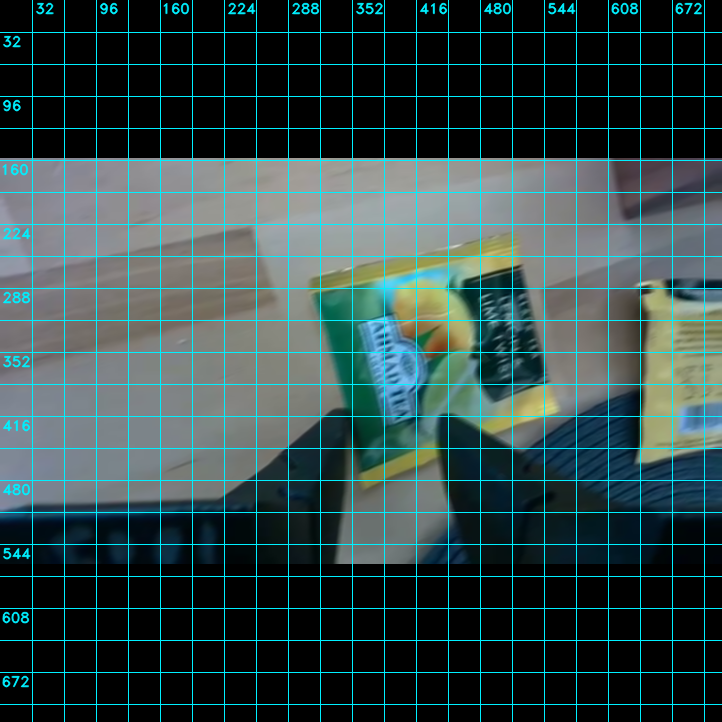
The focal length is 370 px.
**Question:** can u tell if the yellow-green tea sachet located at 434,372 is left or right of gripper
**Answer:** Right, I think.

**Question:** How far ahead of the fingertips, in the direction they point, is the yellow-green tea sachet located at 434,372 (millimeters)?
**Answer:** Around 13mm forward.

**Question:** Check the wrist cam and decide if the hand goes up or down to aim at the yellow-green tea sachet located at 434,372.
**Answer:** Move up in the image.

